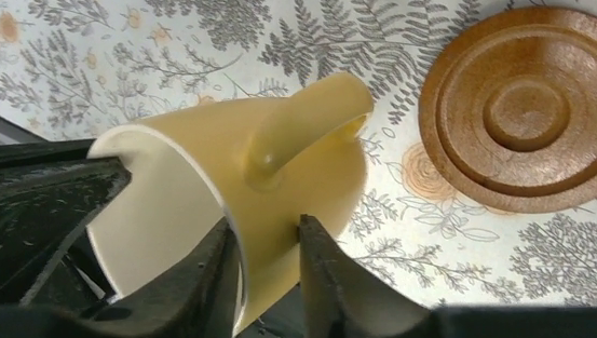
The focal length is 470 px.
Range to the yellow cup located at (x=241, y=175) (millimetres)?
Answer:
128 millimetres.
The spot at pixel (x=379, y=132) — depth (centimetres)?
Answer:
30.1 centimetres.
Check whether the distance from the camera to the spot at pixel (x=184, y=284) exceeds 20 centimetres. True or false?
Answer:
False.
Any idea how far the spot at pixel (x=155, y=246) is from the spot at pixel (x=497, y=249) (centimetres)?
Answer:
21.0 centimetres.
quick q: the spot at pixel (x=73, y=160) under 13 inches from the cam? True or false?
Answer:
True.
